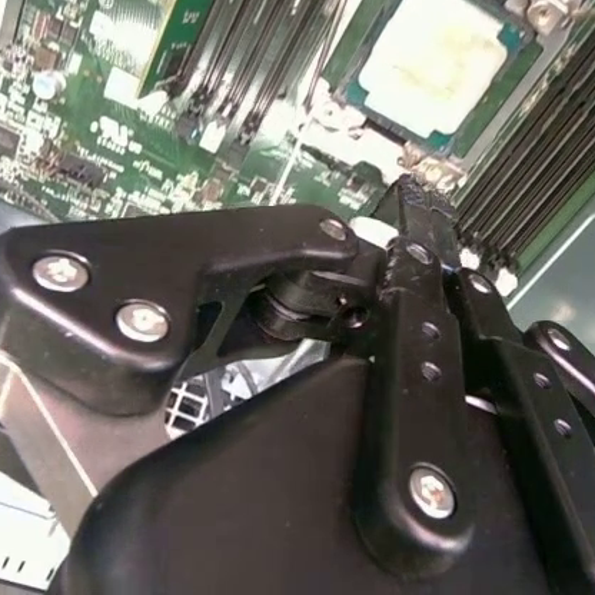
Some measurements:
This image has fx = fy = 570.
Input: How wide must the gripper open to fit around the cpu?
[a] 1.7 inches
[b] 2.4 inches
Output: [a] 1.7 inches
